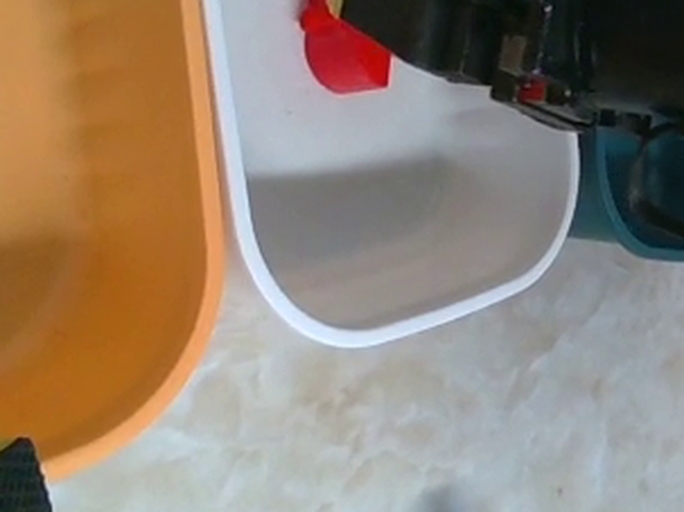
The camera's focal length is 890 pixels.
Of pixel (366, 416) and the orange tub located at (84, 183), the one farther from the camera is pixel (366, 416).
Of pixel (204, 445) and pixel (62, 25), the one farther from the camera is pixel (204, 445).
Of pixel (199, 307) and pixel (475, 449), the one farther from the camera is pixel (475, 449).
Pixel (30, 107) sits 274 mm from the camera.
